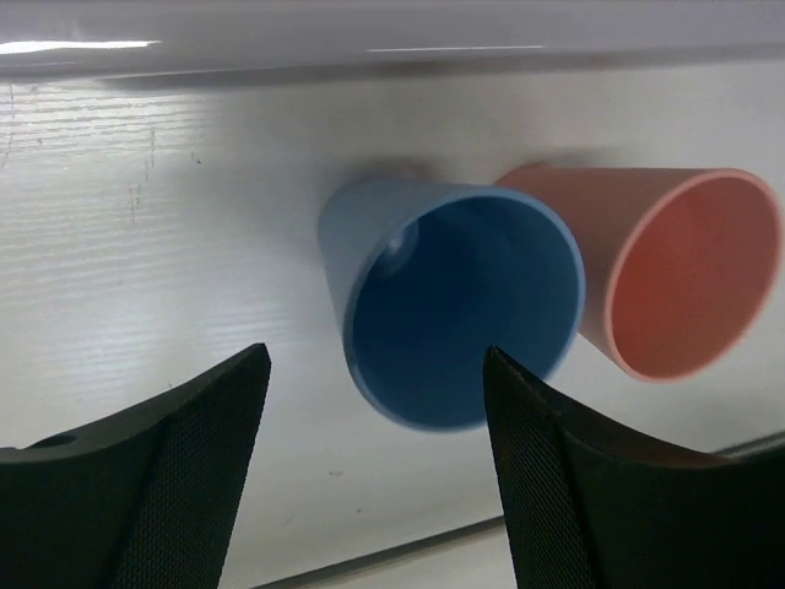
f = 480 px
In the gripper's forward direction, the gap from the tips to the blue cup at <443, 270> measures 9cm.
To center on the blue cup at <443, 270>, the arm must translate right.
